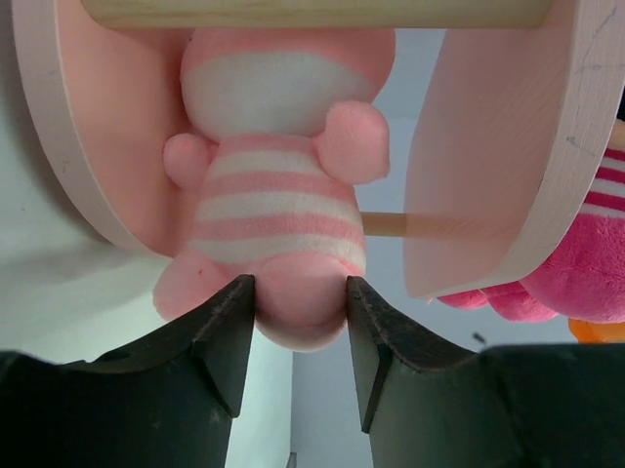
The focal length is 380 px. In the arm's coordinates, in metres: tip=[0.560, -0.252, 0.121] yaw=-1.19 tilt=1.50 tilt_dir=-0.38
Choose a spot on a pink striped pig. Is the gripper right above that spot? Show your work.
Pink striped pig: pixel (289, 134)
Going straight down, the gripper lands at: (194, 279)
Gap right in the picture ≈ 0.017 m
Gap up in the picture ≈ 0.060 m
Picture right, in the arm's axes = (cos(yaw), sin(yaw)) = (cos(-1.19), sin(-1.19)) = (0.372, -0.928)
Picture up, in the arm's axes = (-sin(yaw), cos(yaw)) = (0.928, 0.372)
Move = gap right * picture right + gap up * picture up = 0.017 * (0.372, -0.928) + 0.060 * (0.928, 0.372) = (0.062, 0.007) m
New position = tip + move = (0.560, -0.252) + (0.062, 0.007) = (0.622, -0.245) m
Distance to move = sqrt(0.062^2 + 0.007^2) = 0.062 m
Lined up (within 0.02 m)? 0.062 >= 0.02, so no
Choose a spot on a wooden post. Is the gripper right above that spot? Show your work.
Wooden post: pixel (113, 14)
Going straight down, the gripper lands at: (194, 279)
Gap right in the picture ≈ -0.020 m
Gap up in the picture ≈ 0.094 m
Picture right, in the arm's axes = (cos(yaw), sin(yaw)) = (cos(-1.19), sin(-1.19)) = (0.372, -0.928)
Picture up, in the arm's axes = (-sin(yaw), cos(yaw)) = (0.928, 0.372)
Move = gap right * picture right + gap up * picture up = -0.020 * (0.372, -0.928) + 0.094 * (0.928, 0.372) = (0.080, 0.054) m
New position = tip + move = (0.560, -0.252) + (0.080, 0.054) = (0.640, -0.198) m
Distance to move = sqrt(0.080^2 + 0.054^2) = 0.097 m
Lined up (within 0.02 m)? 0.097 >= 0.02, so no
